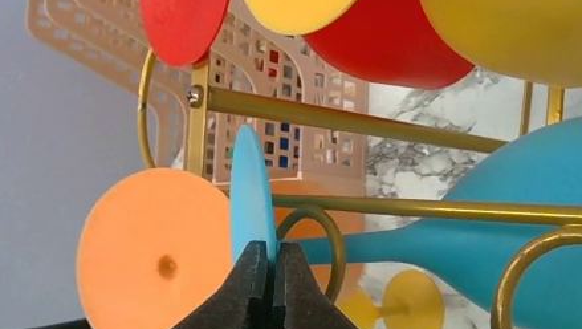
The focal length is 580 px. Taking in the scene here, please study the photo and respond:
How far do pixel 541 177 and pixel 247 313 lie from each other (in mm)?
110

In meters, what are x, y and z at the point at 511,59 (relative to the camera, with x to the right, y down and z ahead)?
(0.089, -0.042, 0.231)

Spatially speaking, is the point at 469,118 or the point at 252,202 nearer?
the point at 252,202

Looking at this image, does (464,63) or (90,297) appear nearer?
(90,297)

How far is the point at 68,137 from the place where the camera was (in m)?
0.840

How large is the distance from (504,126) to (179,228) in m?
0.363

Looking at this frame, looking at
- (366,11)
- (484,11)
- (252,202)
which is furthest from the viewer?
(366,11)

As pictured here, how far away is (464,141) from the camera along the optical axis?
1.104 feet

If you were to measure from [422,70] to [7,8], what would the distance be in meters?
0.693

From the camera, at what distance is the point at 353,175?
604 millimetres

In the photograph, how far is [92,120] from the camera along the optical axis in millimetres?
862

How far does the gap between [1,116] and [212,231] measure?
692 millimetres

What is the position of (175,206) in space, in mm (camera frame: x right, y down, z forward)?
(-42, 15, 211)

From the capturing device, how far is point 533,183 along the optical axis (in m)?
0.166

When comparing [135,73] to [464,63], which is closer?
[464,63]

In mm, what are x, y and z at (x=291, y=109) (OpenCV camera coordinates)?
(0, -24, 253)

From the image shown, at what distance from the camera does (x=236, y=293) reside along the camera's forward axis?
10.5cm

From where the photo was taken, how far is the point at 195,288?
0.209 meters

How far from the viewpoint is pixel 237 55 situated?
0.620m

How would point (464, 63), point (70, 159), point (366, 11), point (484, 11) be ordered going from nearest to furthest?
point (484, 11) → point (366, 11) → point (464, 63) → point (70, 159)

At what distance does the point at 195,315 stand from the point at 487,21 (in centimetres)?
16.8

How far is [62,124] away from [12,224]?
15.7 centimetres

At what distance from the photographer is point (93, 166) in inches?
33.84
